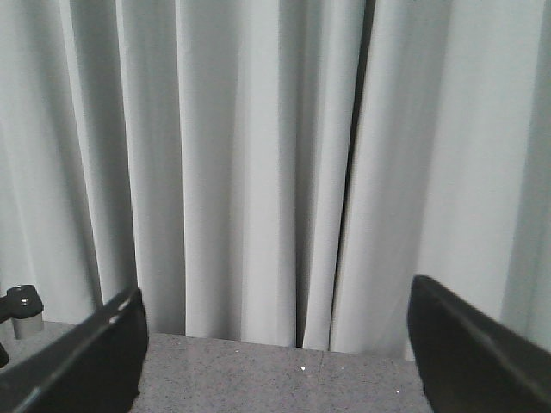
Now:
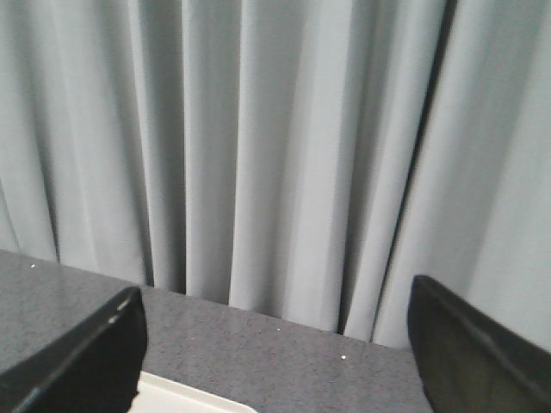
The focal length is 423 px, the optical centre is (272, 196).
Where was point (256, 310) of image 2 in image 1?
[213, 336]
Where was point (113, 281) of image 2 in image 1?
[60, 326]
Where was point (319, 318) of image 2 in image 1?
[277, 334]
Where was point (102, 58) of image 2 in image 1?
[35, 97]
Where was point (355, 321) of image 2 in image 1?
[311, 332]
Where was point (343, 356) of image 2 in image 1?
[303, 367]
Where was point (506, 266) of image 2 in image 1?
[443, 258]
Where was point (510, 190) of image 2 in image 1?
[435, 187]
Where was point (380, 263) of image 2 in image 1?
[328, 269]
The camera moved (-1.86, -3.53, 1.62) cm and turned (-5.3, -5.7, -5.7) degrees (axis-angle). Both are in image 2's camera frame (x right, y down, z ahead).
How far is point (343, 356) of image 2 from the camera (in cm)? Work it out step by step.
In image 1: (303, 367)
Lens distortion: small
Without the rotation = (303, 367) rotated by (5.3, 5.7, 5.7) degrees = (329, 329)
Disparity in y = 329 - 356 = -27 px
Pixels from centre = 329 - 196 = 133 px
Depth = (focal length * move down - pixels from centre * move ahead) / disparity = (423 * (-3.53) - 133 * 1.62) / (-27) = (-1493.19 - 215.46) / (-27) = -1708.65 / (-27) = 63.3 cm
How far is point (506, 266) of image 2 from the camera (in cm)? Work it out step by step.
In image 1: (443, 258)
Lens distortion: small
Without the rotation = (443, 258) rotated by (5.3, 5.7, 5.7) degrees = (486, 240)
Disparity in y = 240 - 266 = -26 px
Pixels from centre = 240 - 196 = 44 px
Depth = (focal length * move down - pixels from centre * move ahead) / disparity = (423 * (-3.53) - 44 * 1.62) / (-26) = (-1493.19 - 71.28) / (-26) = -1564.47 / (-26) = 60.2 cm
